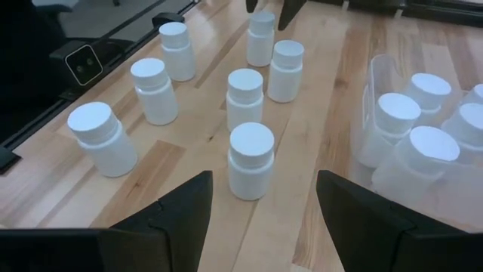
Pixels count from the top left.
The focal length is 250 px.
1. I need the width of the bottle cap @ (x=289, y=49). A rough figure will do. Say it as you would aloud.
three centimetres
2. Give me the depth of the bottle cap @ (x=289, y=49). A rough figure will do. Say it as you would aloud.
twenty-nine centimetres
